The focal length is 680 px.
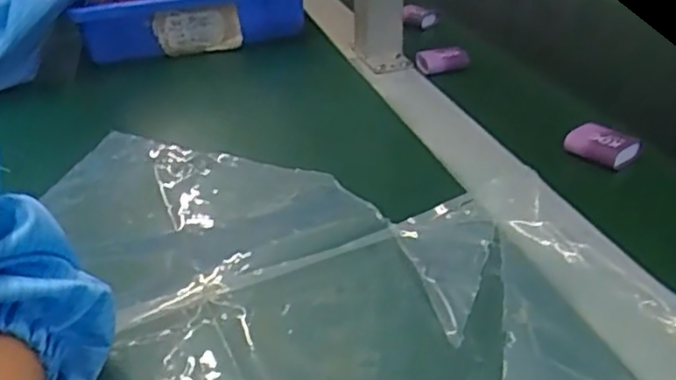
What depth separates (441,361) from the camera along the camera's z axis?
1.049 ft

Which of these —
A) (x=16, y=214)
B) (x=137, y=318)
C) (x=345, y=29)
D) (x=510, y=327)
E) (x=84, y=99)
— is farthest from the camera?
(x=345, y=29)

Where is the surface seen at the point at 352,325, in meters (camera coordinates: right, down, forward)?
(0.007, 0.069, 0.348)

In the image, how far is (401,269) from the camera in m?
0.370

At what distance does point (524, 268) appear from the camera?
0.355m

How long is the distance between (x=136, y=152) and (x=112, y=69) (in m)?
0.224

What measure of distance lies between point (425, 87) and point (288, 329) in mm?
316

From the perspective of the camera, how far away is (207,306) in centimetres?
35.5

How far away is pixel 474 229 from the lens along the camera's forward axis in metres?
0.380

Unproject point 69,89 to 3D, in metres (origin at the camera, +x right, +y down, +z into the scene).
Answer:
(-0.272, -0.102, 0.687)

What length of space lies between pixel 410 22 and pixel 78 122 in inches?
14.28

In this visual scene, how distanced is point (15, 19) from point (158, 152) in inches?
8.43

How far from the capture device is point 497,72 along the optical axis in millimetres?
660

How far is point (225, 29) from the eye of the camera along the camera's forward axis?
0.708 metres

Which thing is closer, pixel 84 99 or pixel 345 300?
pixel 345 300

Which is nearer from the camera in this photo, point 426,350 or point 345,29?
point 426,350

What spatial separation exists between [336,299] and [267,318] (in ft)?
0.125

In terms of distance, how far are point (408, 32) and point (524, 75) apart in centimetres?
15.0

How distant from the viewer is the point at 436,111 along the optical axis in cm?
56.1

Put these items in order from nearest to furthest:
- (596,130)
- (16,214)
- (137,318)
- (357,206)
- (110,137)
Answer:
(16,214) < (137,318) < (357,206) < (596,130) < (110,137)

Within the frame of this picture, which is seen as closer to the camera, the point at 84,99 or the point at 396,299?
the point at 396,299

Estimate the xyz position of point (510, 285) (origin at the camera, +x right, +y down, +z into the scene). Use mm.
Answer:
(87, 48, 341)

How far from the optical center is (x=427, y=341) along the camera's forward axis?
0.331 meters
